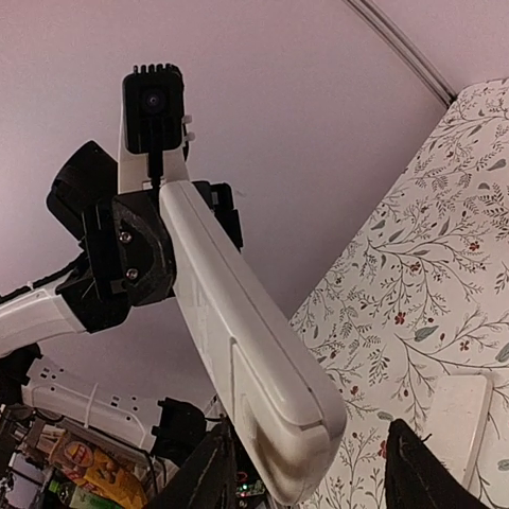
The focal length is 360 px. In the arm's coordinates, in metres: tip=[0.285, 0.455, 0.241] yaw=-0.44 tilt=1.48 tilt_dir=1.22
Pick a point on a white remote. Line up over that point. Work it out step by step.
White remote: pixel (458, 413)
Where the gripper would land: (308, 438)
Error right in the image: about -0.037 m, after correcting for the viewing angle (in raw pixels, the point is right of the landing spot)
Error up in the image: about 0.105 m
Image right, in the arm's axes = (cos(yaw), sin(yaw)) = (cos(-0.44), sin(-0.44)) = (0.905, -0.426)
Image up, in the arm's axes = (-sin(yaw), cos(yaw)) = (0.426, 0.905)
Move = error right * image right + error up * image up = -0.037 * (0.905, -0.426) + 0.105 * (0.426, 0.905) = (0.011, 0.111) m
Target = tip + move = (0.285, 0.455) + (0.011, 0.111) = (0.296, 0.566) m
Length of the move = sqrt(0.011^2 + 0.111^2) = 0.112 m
Already lined up (within 0.02 m)? 0.112 >= 0.02, so no
